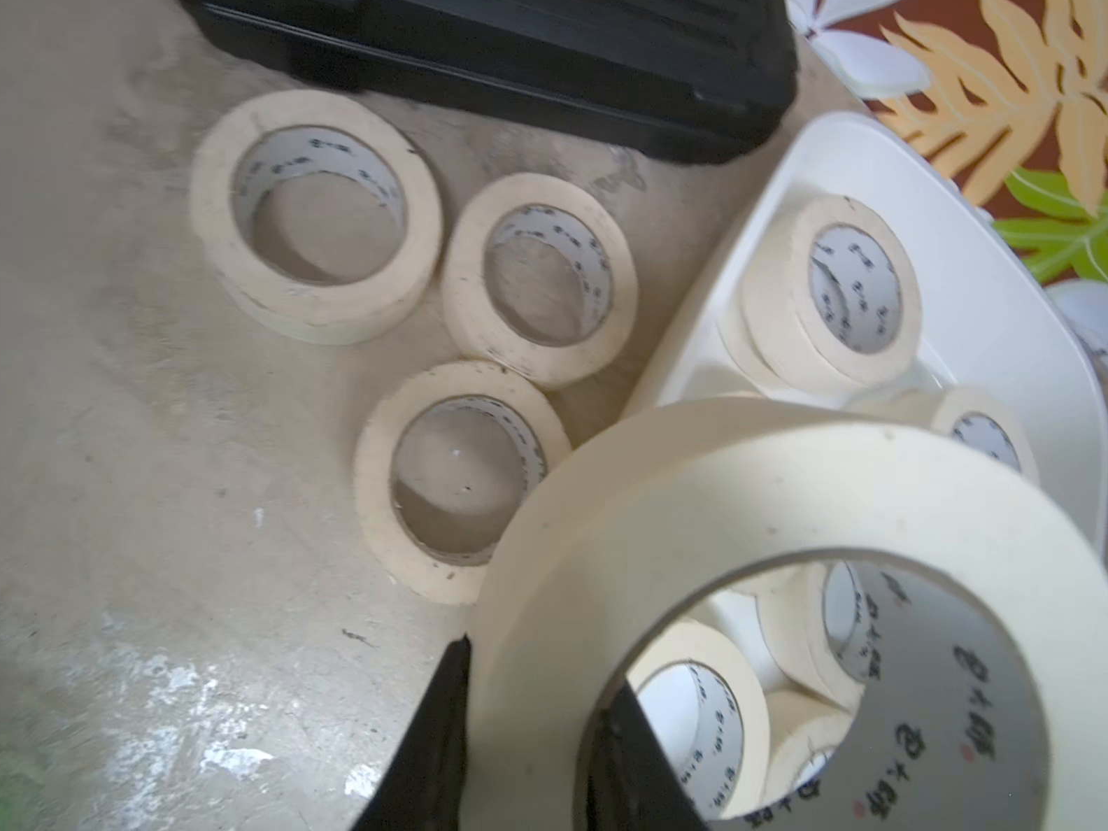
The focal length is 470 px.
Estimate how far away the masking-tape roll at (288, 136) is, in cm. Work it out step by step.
Real size ≈ 11.8 cm
Edges: (249, 313), (379, 118)
Size in the image = √((379 − 249)² + (313 − 118)²) = 234 px
Depth = focal length × real size ÷ size in the image = 470 × 11.8 ÷ 234 = 23.7 cm
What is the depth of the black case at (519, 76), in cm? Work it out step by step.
Real size ≈ 30.3 cm
Edges: (298, 76), (795, 76)
Size in the image = 795 − 298 = 497 px
Depth = focal length × real size ÷ size in the image = 470 × 30.3 ÷ 497 = 28.7 cm
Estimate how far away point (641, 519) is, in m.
0.066
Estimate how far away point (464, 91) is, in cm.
27.8
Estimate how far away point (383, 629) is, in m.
0.247
